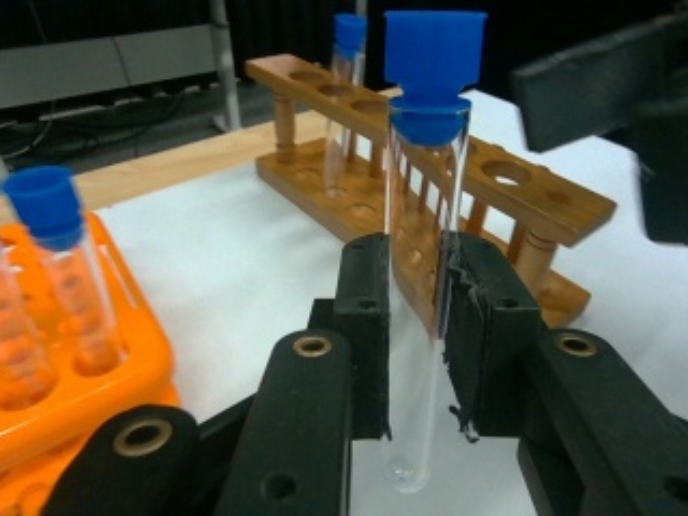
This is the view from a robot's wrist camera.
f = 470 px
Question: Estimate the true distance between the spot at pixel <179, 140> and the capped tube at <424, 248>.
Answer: A straight line from the spot at pixel <179, 140> to the capped tube at <424, 248> would be 1.869 metres long.

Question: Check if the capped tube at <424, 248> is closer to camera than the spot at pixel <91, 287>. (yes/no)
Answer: Yes

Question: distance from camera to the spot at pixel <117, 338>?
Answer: The range from the camera to the spot at pixel <117, 338> is 0.168 metres.

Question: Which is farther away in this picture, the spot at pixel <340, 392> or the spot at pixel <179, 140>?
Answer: For the spot at pixel <340, 392> versus the spot at pixel <179, 140>, the deeper object is the spot at pixel <179, 140>.

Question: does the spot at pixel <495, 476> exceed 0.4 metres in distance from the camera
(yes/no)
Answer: No

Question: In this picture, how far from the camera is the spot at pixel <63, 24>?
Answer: The distance from the camera to the spot at pixel <63, 24> is 1.635 metres.

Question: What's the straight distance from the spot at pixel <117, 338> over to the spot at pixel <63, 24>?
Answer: distance from the spot at pixel <117, 338> to the spot at pixel <63, 24> is roughly 1.894 metres

